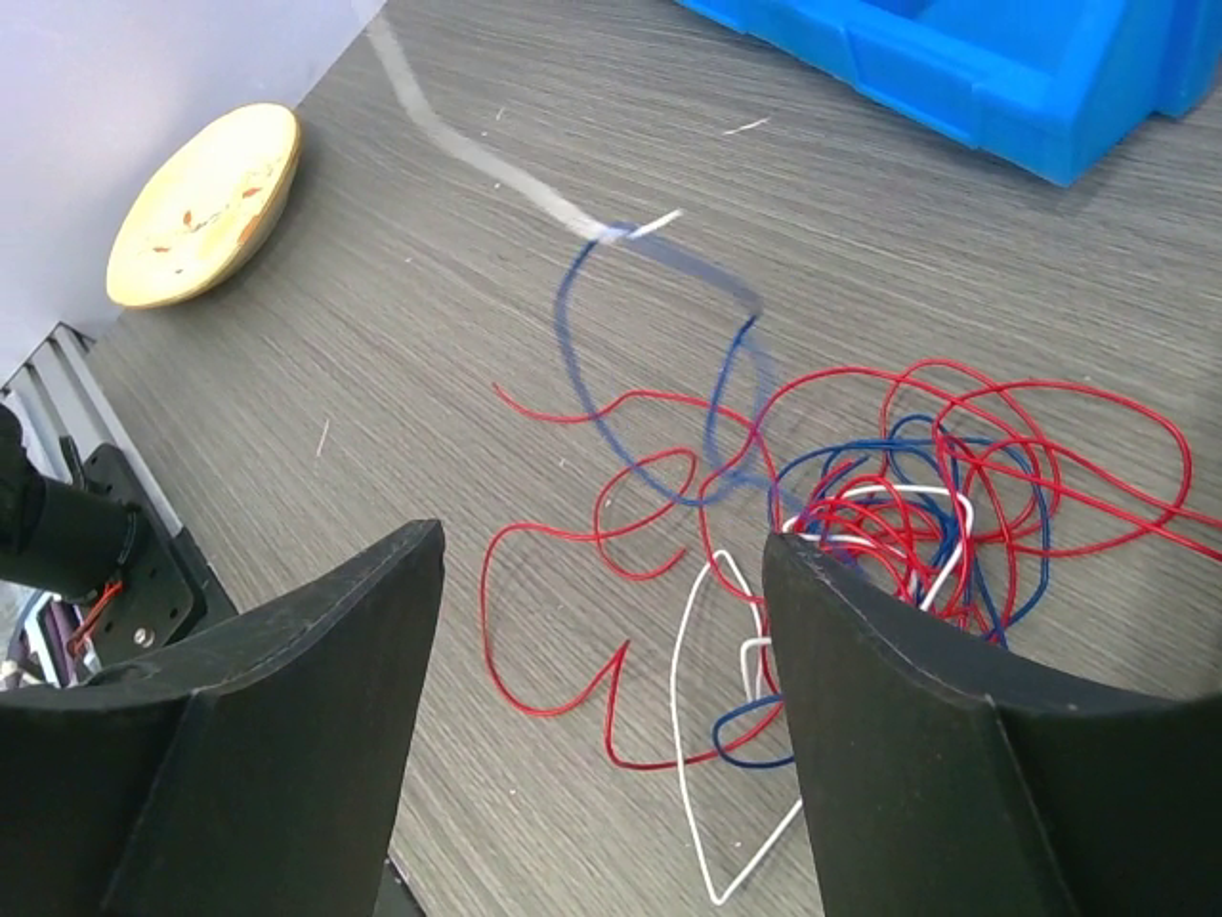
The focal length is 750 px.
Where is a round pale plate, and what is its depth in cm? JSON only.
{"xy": [210, 205], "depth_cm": 60.5}
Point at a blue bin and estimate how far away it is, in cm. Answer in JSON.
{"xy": [1041, 85], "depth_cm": 25.6}
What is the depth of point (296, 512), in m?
0.420
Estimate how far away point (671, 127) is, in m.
0.416
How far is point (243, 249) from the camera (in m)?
0.529
